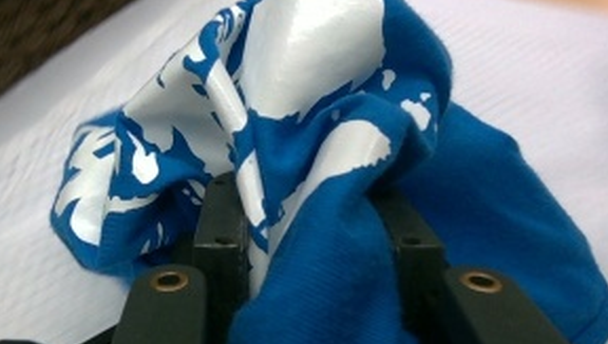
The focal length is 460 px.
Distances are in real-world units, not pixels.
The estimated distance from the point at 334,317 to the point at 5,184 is 18.5 cm.
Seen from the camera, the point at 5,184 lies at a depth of 19.3 cm.
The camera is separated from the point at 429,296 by 8.0 cm.
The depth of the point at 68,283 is 16.5 cm.
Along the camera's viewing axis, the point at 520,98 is 25.9 cm out.
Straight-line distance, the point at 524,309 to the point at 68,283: 15.6 cm.
